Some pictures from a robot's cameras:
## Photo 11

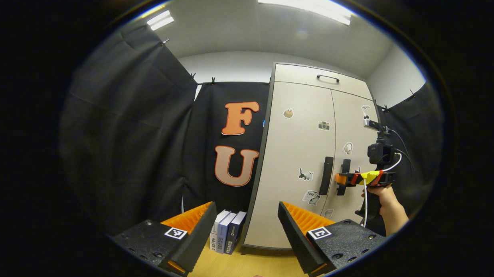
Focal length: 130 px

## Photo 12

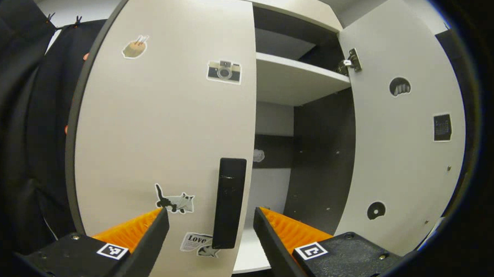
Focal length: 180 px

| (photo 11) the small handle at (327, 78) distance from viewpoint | 18 inches |
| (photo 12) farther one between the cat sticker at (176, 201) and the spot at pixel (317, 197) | the spot at pixel (317, 197) |
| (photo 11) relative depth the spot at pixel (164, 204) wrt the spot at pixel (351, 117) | 10 inches |
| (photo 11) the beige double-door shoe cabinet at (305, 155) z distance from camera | 16 inches |
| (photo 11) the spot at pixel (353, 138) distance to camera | 15 inches |
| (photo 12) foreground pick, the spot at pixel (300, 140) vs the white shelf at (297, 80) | the white shelf at (297, 80) |
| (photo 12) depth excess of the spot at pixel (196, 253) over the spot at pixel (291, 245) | 5 inches |
